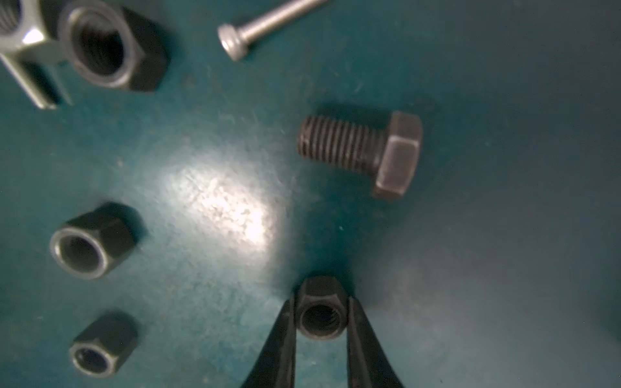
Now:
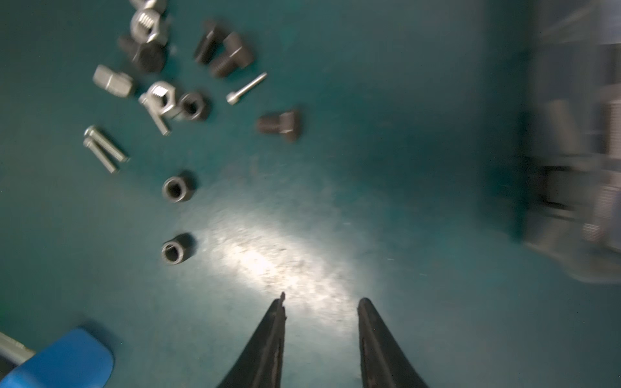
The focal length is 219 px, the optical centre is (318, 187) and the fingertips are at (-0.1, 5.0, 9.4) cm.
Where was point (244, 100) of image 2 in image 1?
[260, 51]
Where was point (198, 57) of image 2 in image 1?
out of view
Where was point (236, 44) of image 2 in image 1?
out of view
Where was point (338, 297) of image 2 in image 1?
out of view
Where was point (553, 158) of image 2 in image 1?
out of view
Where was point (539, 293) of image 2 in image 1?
out of view
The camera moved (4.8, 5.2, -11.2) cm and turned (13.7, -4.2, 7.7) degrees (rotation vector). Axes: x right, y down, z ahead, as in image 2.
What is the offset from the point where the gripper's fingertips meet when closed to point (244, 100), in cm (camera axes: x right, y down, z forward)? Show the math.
In image 1: (260, 51)
Lens distortion: small
Without the rotation = (260, 51) rotated by (-13.7, 4.2, -7.7) degrees = (270, 123)
Parallax in x = 270 - 244 = 26 px
Pixels from centre = 270 - 318 = -48 px
Depth = (focal length * move right - pixels from centre * move ahead) / parallax = (219 * 4.8 - (-48) * (-11.2)) / 26 = (1051.2 - 537.6) / 26 = 513.6 / 26 = 19.8 cm
Right of the camera ≈ -6.7 cm
Down from the camera ≈ -7.4 cm
Offset = (right, down, depth) - fingertips = (-6.7, -7.4, 19.8) - (-0.1, 5.0, 9.4) = (-6.6, -12.4, 10.4) cm
Between the fingers? no
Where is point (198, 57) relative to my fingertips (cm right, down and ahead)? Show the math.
In image 1: out of view, so can't triangulate
Depth by eye ≈ 18.1 cm
Right of the camera ≈ -10.0 cm
Down from the camera ≈ -10.2 cm
Offset = (right, down, depth) - fingertips = (-10.0, -10.2, 18.1) - (-0.1, 5.0, 9.4) = (-9.9, -15.2, 8.7) cm
Between the fingers? no
